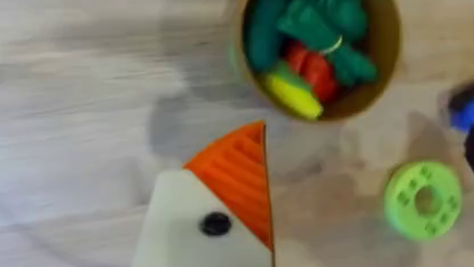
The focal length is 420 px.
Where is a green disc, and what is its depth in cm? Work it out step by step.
Pixel: (423, 189)
Edge pixels: (423, 162), (423, 240)
Size in the image = 240 - 162 = 78 px
Real size: about 8.6 cm
Distance from the camera = focal length * real size / size in the image = 420 * 8.6 / 78 = 46.3 cm
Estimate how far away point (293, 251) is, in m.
0.44
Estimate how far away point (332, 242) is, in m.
0.45
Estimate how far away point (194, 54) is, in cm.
39.3
